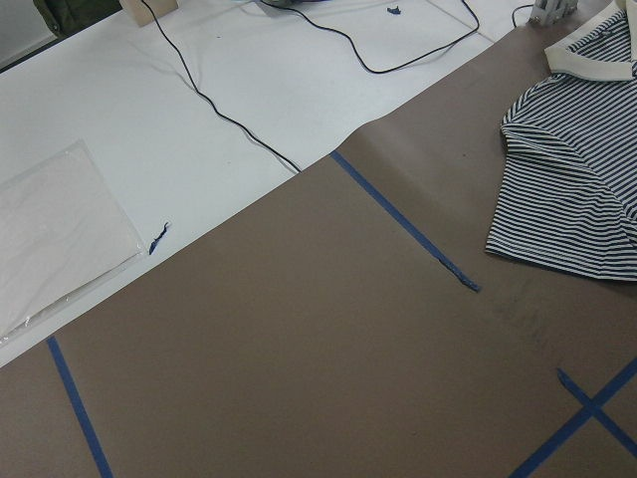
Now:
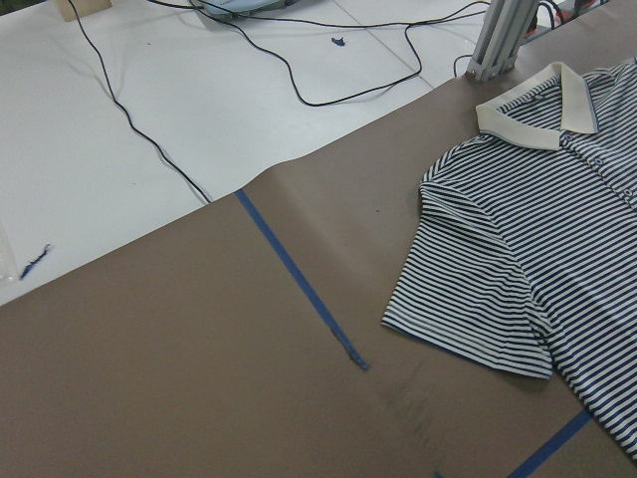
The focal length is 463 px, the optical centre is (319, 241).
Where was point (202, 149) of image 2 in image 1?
[284, 125]
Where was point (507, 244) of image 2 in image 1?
[593, 170]
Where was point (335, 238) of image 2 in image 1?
[430, 182]
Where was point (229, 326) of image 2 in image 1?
[348, 266]
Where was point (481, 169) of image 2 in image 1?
[558, 106]
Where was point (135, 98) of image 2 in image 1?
[216, 87]
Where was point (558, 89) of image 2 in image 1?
[625, 23]
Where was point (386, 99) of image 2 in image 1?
[449, 57]
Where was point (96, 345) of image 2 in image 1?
[237, 292]
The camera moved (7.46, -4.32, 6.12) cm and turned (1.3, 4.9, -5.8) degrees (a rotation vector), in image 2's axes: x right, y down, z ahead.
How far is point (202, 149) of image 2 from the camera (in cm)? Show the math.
Match in image 1: (284, 125)
Lens distortion: small
Without the rotation = (284, 125) rotated by (-1.3, -4.9, 5.8) degrees = (256, 130)
Disparity in x = 256 - 202 = 54 px
Pixels from centre = 256 - 319 = -63 px
Depth = (focal length * move right - pixels from centre * move ahead) / disparity = (463 * 7.46 - (-63) * 6.12) / 54 = (3453.98 - (-385.56)) / 54 = 3839.54 / 54 = 71.1 cm
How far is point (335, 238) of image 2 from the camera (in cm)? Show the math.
Match in image 1: (430, 182)
Lens distortion: small
Without the rotation = (430, 182) rotated by (-1.3, -4.9, 5.8) degrees = (393, 203)
Disparity in x = 393 - 335 = 58 px
Pixels from centre = 393 - 319 = 74 px
Depth = (focal length * move right - pixels from centre * move ahead) / disparity = (463 * 7.46 - 74 * 6.12) / 58 = (3453.98 - 452.88) / 58 = 3001.1 / 58 = 51.7 cm
